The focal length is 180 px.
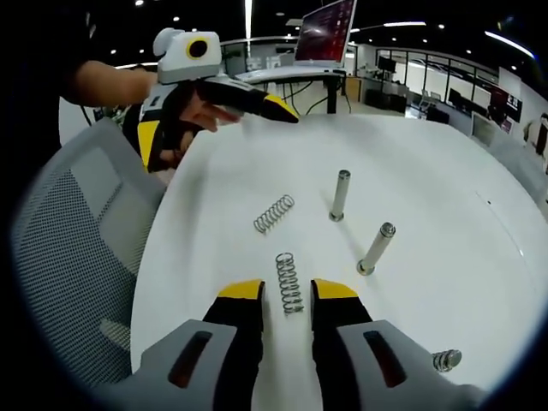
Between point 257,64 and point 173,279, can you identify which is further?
point 257,64

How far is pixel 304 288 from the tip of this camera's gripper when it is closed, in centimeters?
2.2

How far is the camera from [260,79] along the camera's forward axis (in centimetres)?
32.0

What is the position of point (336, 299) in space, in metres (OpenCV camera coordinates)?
(0.028, 0.048, 0.078)

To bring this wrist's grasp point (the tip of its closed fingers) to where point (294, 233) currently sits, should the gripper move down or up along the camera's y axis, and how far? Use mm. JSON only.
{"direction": "up", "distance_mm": 30}

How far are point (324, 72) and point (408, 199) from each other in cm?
32.8

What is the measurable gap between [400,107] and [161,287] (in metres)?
5.364

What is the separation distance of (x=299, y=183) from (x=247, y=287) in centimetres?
17.4

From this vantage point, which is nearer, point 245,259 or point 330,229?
point 245,259

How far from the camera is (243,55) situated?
3.958 m

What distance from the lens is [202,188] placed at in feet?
0.836

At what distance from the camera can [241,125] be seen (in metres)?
0.474

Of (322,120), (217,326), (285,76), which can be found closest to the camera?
(217,326)

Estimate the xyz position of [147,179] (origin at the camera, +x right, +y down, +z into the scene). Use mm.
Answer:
(-214, -37, 233)

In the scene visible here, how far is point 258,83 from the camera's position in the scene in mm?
326

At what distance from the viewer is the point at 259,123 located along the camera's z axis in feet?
1.538

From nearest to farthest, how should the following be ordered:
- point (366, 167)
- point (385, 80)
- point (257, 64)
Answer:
point (366, 167) → point (385, 80) → point (257, 64)

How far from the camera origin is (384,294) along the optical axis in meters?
0.123

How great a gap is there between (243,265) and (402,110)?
5325 millimetres

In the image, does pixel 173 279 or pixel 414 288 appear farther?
pixel 173 279

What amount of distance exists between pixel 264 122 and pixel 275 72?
0.152m

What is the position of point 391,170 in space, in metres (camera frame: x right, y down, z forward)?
(0.187, -0.054, 0.264)

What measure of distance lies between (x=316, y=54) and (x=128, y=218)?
606mm

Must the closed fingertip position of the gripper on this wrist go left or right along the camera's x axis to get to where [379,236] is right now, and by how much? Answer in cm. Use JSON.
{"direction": "right", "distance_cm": 6.4}

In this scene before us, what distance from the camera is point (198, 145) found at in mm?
392

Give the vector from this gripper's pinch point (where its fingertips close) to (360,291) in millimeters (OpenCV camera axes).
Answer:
(63, 13, 5)

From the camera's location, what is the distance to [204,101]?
0.203 metres
